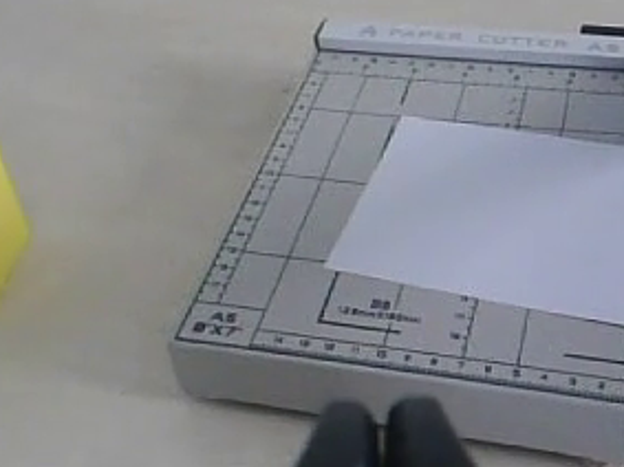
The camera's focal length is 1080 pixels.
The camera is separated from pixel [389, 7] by sixty-five centimetres.
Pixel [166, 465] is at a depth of forty-three centimetres.
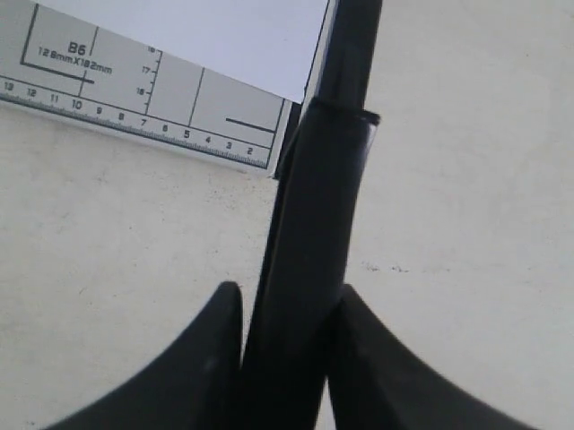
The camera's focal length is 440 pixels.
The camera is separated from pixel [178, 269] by twenty-five centimetres.
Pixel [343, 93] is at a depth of ten centimetres.
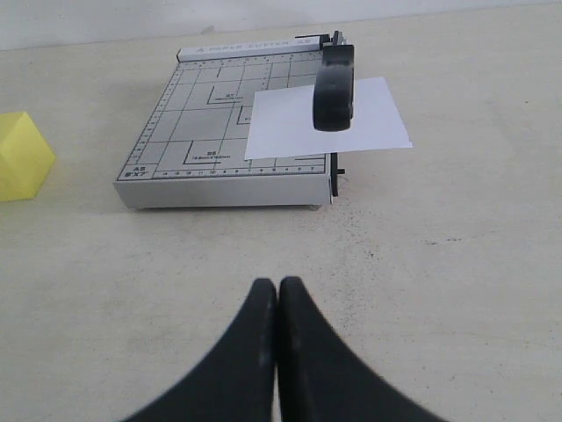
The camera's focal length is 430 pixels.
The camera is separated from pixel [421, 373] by twenty-five centimetres.
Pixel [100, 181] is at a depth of forty-two centimetres.
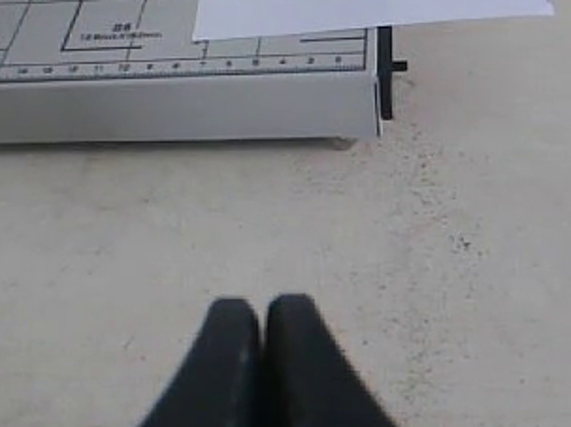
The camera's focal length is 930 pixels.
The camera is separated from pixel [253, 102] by thirty-four centimetres.
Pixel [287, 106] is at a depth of thirty-four centimetres.
